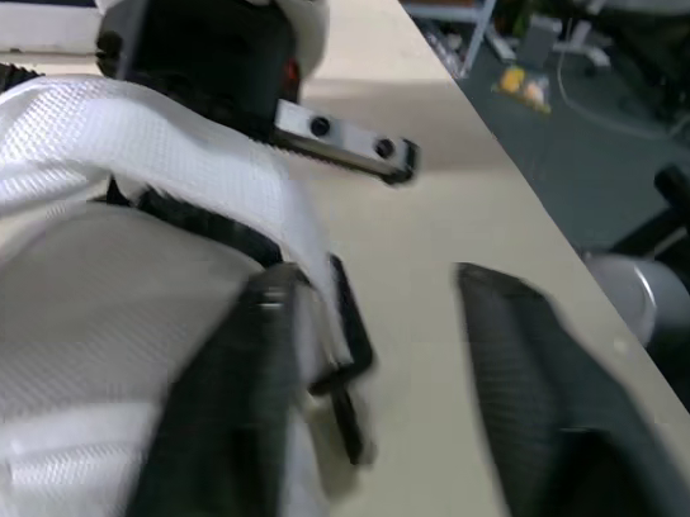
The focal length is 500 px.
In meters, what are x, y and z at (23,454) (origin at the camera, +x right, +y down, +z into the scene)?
(-0.051, 0.031, 0.079)

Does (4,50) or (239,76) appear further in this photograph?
(4,50)

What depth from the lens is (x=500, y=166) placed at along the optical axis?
24.5 centimetres

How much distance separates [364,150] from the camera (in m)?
0.135

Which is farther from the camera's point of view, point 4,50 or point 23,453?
point 4,50

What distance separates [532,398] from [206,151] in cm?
6.3

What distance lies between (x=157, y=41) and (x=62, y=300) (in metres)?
0.060

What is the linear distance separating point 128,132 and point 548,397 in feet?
0.238

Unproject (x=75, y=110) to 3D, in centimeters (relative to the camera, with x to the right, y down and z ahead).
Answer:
(-4.3, -2.3, 7.6)

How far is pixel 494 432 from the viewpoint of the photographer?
0.075 metres

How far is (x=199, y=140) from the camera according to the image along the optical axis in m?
0.085

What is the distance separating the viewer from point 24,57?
0.229m

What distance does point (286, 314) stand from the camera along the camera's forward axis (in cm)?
8.4

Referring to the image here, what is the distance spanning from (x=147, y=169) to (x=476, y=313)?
0.061m

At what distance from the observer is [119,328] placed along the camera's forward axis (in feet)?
0.303

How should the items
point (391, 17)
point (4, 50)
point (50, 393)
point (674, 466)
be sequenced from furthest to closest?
point (391, 17)
point (4, 50)
point (50, 393)
point (674, 466)

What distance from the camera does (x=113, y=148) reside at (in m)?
0.075
